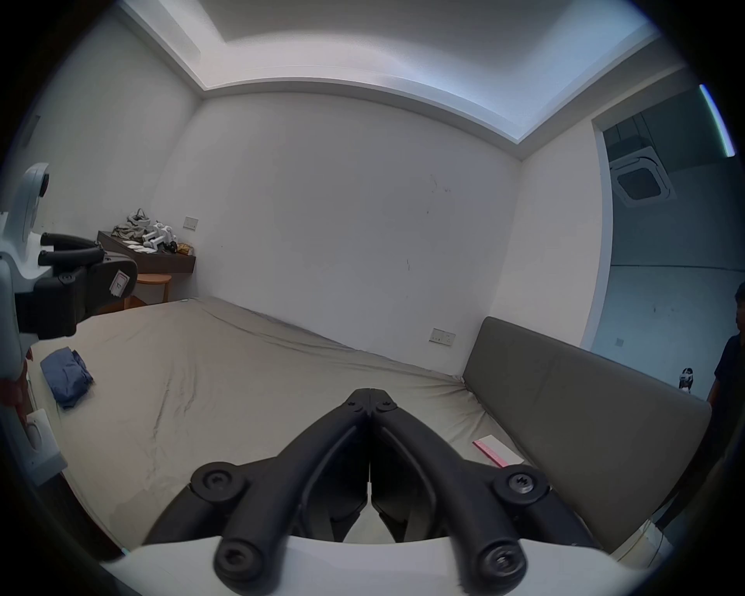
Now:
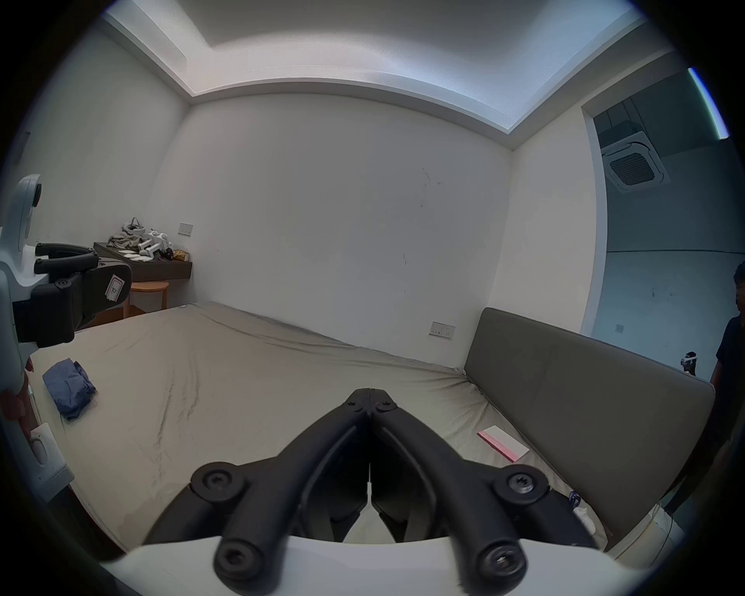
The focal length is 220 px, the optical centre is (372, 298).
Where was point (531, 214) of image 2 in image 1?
[536, 225]
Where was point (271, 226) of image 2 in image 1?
[276, 225]
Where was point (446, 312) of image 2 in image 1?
[447, 320]
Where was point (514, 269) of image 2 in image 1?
[517, 280]
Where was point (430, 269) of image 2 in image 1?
[433, 276]
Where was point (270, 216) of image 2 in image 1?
[276, 215]
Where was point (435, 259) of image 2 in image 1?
[438, 266]
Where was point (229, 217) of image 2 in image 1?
[235, 213]
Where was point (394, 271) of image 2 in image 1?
[397, 276]
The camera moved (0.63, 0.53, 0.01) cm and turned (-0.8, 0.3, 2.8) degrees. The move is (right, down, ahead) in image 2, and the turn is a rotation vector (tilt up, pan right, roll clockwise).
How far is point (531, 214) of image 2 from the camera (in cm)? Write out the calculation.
Same point in image 1: (536, 225)
Lens distortion: too large to triangulate
Depth by eye ≈ 110.8 cm
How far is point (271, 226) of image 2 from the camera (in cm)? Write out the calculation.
Same point in image 1: (276, 225)
Lens distortion: too large to triangulate
Depth by eye ≈ 137.3 cm
